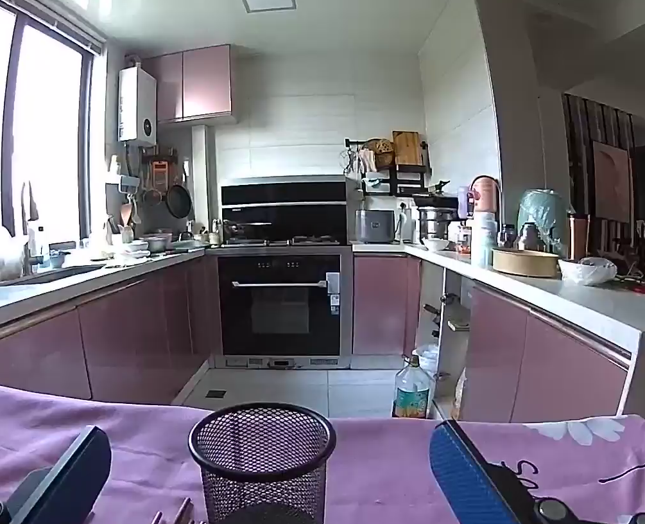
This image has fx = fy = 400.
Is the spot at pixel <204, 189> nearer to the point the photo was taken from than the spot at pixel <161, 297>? No
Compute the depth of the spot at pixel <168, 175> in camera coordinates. Roughly 2.64 meters
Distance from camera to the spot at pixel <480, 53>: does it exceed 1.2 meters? Yes
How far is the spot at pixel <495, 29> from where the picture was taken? Roughly 1.54 meters
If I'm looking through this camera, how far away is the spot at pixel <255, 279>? Roughly 2.31 meters
